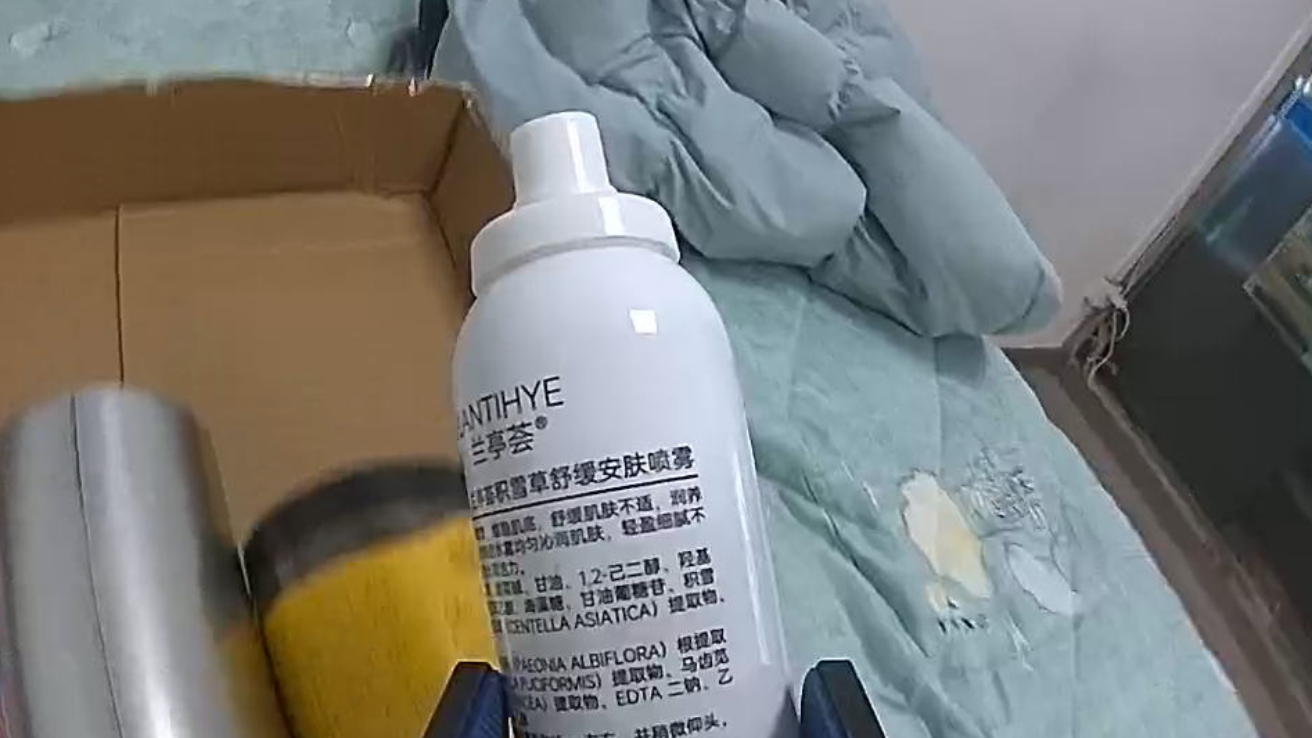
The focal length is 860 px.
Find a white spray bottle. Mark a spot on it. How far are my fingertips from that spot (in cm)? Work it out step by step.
Where the fingertips would meet: pixel (656, 678), depth ≈ 13.1 cm
White spray bottle: pixel (617, 470), depth ≈ 11.3 cm
Ahead = object depth − fingertip depth = 11.3 − 13.1 = -1.8 cm
Right of the fingertips ≈ -0.5 cm
Down from the fingertips ≈ -3.3 cm
Total distance = √(ahead² + right² + down²) = √((-1.8)² + (-0.5)² + (-3.3)²) = 3.8 cm
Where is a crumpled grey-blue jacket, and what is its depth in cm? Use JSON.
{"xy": [728, 123], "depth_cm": 48.5}
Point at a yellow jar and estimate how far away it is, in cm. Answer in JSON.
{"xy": [367, 608], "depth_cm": 21.4}
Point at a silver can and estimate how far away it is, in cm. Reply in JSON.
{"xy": [118, 636], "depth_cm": 17.8}
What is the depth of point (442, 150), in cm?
42.1
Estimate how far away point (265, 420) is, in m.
0.323
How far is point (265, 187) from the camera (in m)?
0.388
